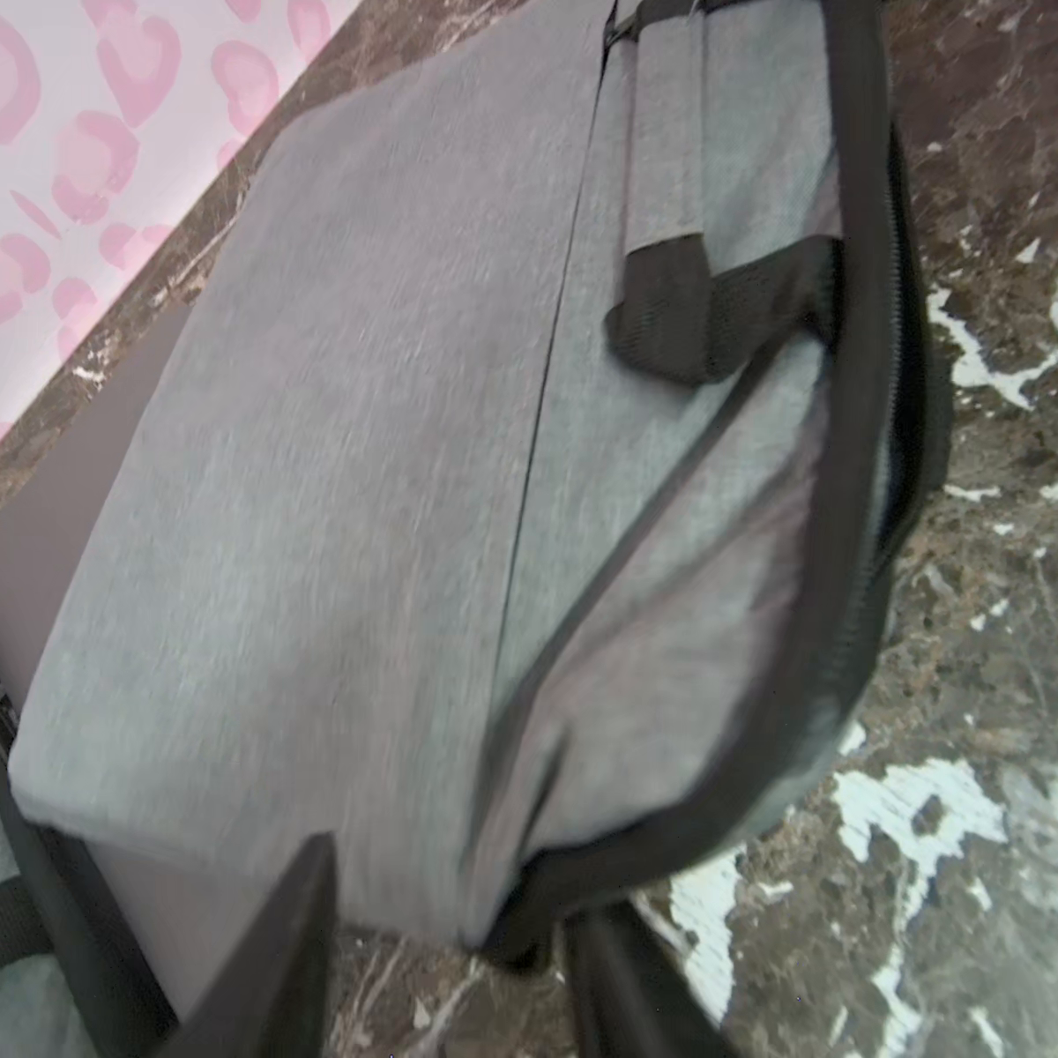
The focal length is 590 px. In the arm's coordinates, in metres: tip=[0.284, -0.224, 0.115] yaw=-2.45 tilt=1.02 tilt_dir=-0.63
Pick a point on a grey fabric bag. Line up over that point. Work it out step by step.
Grey fabric bag: pixel (515, 277)
Spot straight below the gripper: (578, 867)
Error right in the image ≈ 0.016 m (as if seen from straight overhead; perspective puts the point's pixel left of the landing spot)
Error up in the image ≈ 0.141 m
Image right, in the arm's axes = (cos(yaw), sin(yaw)) = (cos(-2.45), sin(-2.45)) = (-0.770, -0.638)
Image up, in the arm's axes = (-sin(yaw), cos(yaw)) = (0.638, -0.770)
Move = error right × image right + error up × image up = 0.016 × (-0.770, -0.638) + 0.141 × (0.638, -0.770) = (0.078, -0.119) m
Goal = tip + move = (0.284, -0.224) + (0.078, -0.119) = (0.362, -0.343) m
Length of the move = √(0.078² + (-0.119)²) = 0.142 m
Lined up before moving (within 0.02 m)? 0.142 ≥ 0.02, so no
